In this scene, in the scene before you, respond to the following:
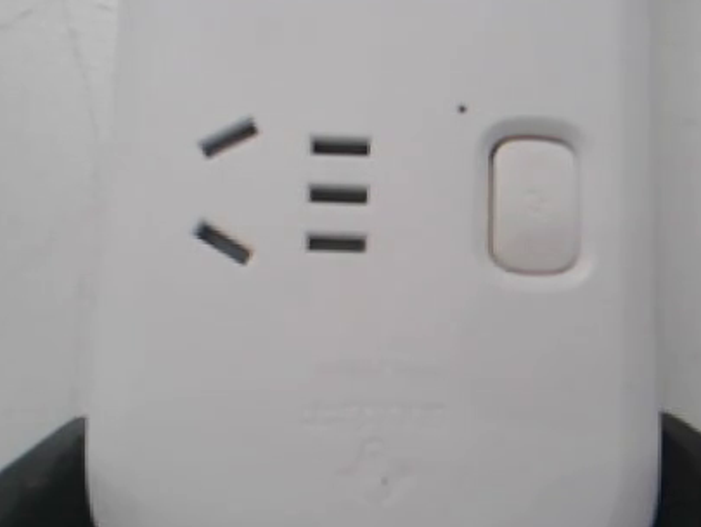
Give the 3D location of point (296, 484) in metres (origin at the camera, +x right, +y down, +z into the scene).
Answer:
(-0.006, 0.026, 0.098)

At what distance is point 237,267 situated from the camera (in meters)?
0.103

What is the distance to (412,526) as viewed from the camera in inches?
3.84

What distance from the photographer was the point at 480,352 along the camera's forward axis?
10.2cm

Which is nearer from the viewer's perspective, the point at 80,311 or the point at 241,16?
the point at 241,16

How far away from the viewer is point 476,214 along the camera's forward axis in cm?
10.6

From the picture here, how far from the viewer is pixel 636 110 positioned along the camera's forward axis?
112 mm

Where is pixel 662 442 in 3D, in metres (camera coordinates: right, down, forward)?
(0.039, 0.023, 0.107)

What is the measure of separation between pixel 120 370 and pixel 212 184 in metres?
0.025

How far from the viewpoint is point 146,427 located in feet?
0.325

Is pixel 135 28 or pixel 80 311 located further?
pixel 80 311

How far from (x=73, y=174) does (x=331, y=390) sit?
6.1cm

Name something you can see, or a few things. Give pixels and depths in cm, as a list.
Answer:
- strip (367, 340): 10.2 cm

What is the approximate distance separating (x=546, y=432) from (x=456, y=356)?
0.57 inches

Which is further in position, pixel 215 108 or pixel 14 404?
pixel 14 404

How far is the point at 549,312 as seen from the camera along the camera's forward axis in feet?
0.345

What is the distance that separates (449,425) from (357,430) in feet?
0.036

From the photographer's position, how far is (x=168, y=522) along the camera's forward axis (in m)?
0.097
